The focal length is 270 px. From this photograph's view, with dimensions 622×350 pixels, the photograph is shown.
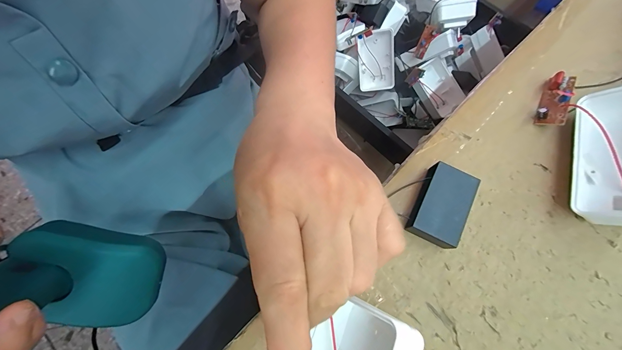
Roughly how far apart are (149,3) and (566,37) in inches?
12.49

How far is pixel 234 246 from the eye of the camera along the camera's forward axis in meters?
0.476

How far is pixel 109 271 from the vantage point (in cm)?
18.7

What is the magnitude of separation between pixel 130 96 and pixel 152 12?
59mm

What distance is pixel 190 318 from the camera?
344 mm

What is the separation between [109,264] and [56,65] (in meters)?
0.134

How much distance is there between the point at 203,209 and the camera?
37.1 centimetres

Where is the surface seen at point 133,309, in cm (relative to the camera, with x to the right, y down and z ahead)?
(-13.1, 9.9, 19.7)

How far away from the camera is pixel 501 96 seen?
0.206 metres

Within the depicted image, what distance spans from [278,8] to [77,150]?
0.741ft

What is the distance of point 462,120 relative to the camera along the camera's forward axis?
20.1 centimetres

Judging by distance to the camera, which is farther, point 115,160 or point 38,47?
point 115,160

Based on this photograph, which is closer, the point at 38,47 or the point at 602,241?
the point at 38,47

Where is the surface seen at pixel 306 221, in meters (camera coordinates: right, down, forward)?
(-0.002, 0.018, 0.101)

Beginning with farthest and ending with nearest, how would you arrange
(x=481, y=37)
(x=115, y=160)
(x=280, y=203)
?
(x=481, y=37) → (x=115, y=160) → (x=280, y=203)

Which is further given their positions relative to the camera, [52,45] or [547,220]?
[547,220]

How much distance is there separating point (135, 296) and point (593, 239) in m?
0.319

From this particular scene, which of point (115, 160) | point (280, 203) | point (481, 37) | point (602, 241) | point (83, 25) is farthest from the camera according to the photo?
point (481, 37)

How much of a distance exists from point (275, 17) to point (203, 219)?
11.73 inches

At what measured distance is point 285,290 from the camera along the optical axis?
0.095 meters

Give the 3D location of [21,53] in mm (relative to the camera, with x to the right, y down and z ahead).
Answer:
(-165, -69, 153)

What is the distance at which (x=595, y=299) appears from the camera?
165 mm

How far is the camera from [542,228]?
178 millimetres
